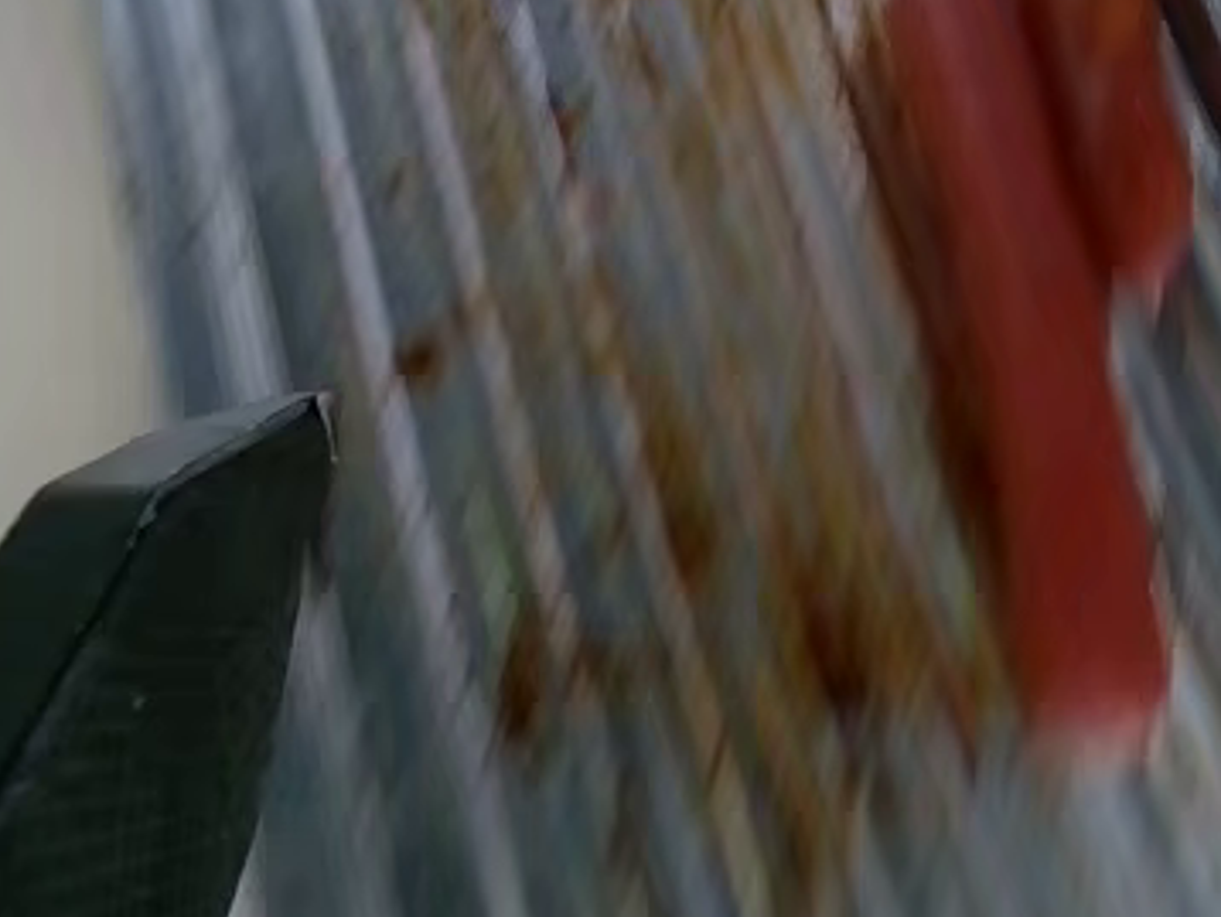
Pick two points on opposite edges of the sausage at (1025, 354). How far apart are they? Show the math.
Physical size ~ 1.6 cm
Opposite edges: (969, 366), (1102, 339)
Size in pixels = sqrt((1102 - 969)**2 + (366 - 339)**2) = 136 px
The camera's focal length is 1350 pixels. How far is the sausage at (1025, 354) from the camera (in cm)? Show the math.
Depth = focal length * physical size / size in pixels = 1350 * 1.6 / 136 = 15.9 cm
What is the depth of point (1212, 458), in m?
0.170
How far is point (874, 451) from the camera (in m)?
0.165
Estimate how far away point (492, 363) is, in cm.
16.1
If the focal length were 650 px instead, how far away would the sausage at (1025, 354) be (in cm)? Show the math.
Depth = focal length * physical size / size in pixels = 650 * 1.6 / 136 = 7.6 cm
